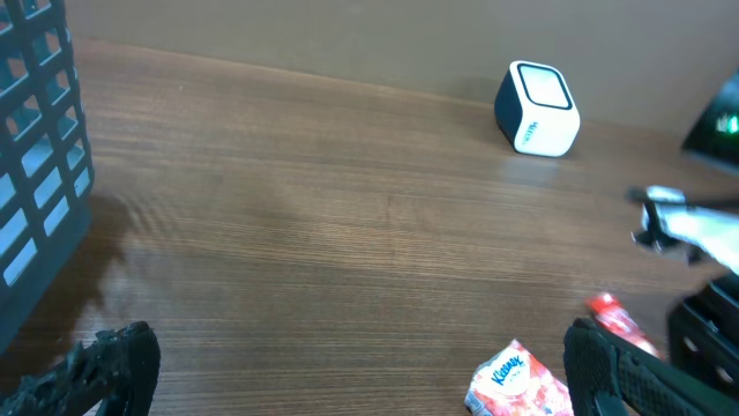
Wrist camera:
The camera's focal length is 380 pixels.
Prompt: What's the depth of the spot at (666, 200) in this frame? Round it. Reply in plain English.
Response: That's 28 cm.

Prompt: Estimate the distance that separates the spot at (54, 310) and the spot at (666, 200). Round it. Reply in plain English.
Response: Roughly 44 cm in a straight line.

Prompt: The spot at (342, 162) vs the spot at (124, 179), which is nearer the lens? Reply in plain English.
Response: It looks like the spot at (124, 179) is nearer.

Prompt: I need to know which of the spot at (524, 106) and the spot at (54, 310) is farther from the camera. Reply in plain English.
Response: It's the spot at (524, 106).

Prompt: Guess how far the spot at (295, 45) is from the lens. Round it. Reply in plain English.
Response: Maybe 56 cm.

